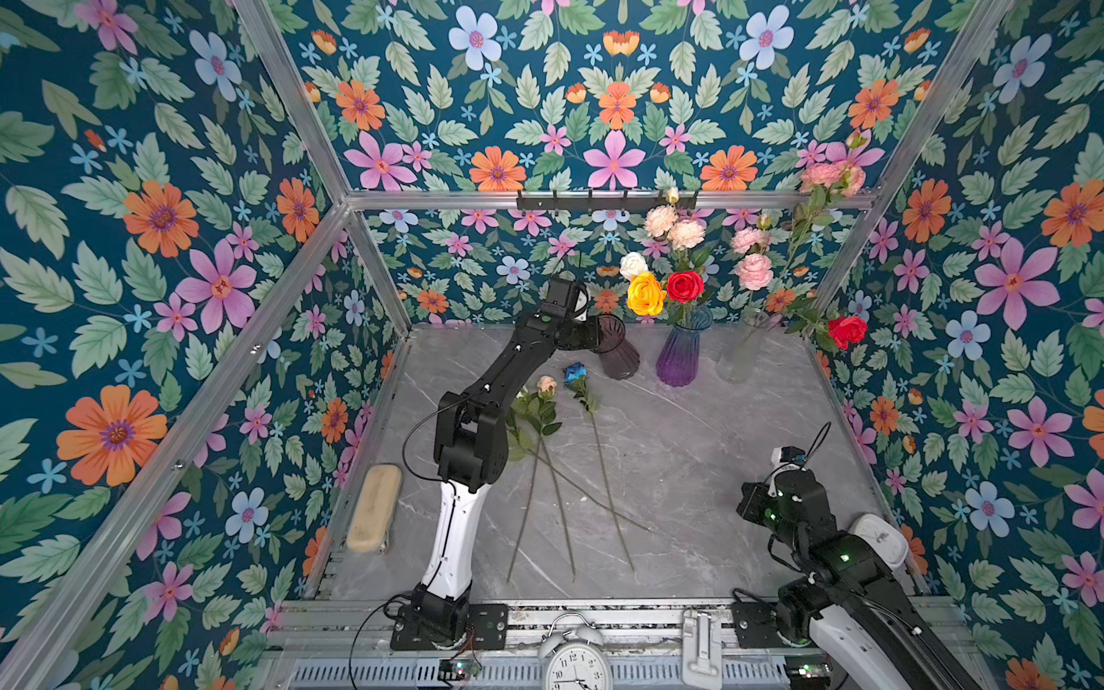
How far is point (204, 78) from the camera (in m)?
0.623
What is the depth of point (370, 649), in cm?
73.1
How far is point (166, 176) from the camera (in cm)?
57.0
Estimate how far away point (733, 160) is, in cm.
89.1
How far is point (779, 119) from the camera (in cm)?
82.7
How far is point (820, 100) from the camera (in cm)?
80.1
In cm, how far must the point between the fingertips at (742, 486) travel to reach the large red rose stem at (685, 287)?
41.2
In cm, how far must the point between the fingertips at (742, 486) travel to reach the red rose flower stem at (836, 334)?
33.0
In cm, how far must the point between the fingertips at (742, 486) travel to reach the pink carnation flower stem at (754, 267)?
44.6
